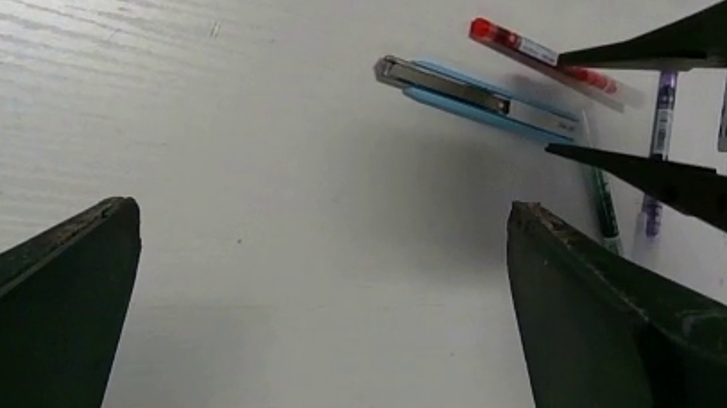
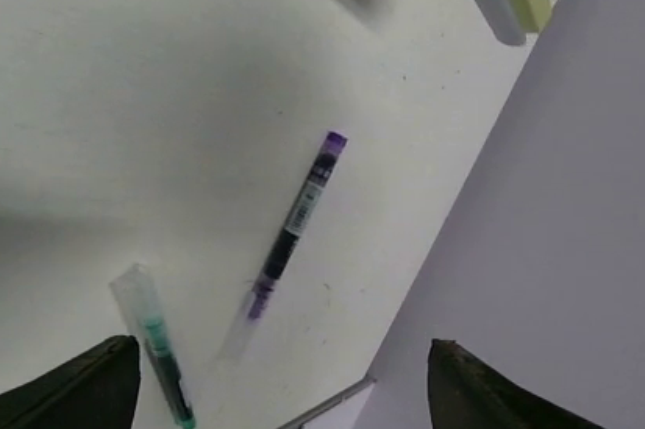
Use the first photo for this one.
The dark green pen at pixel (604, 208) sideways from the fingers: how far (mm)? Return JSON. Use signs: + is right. {"right_mm": 160}
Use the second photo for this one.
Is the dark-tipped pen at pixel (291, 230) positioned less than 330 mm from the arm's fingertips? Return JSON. {"answer": true}
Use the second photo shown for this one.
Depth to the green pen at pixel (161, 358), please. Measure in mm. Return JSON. {"answer_mm": 291}
